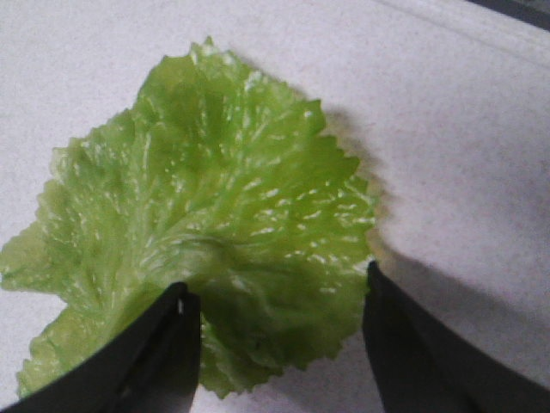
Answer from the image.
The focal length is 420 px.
[request] How far is the ruffled green lettuce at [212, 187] displaced sideways from the gripper fingers? Tell me briefly.
[reply] Approximately 2.3cm left.
[request] Give the depth of the ruffled green lettuce relative to the camera. Tell me briefly.
[reply] Close to 14.0cm.
[request] In the end effector frame, what up/down move lines me up with the ruffled green lettuce? Tell me briefly.
[reply] 2.4cm up.
